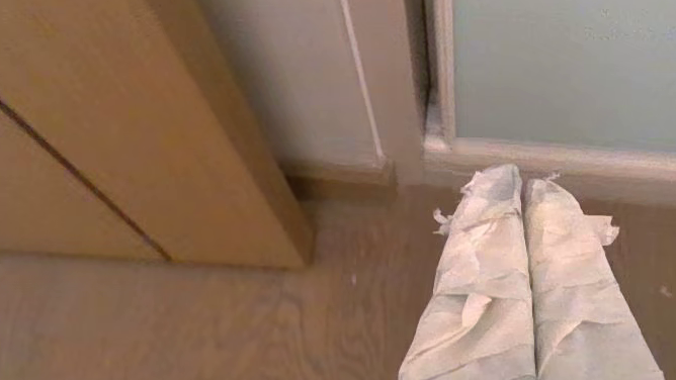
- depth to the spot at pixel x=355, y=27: 0.555 metres
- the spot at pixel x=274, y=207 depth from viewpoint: 0.616 metres
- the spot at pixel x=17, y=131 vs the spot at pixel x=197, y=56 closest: the spot at pixel x=197, y=56
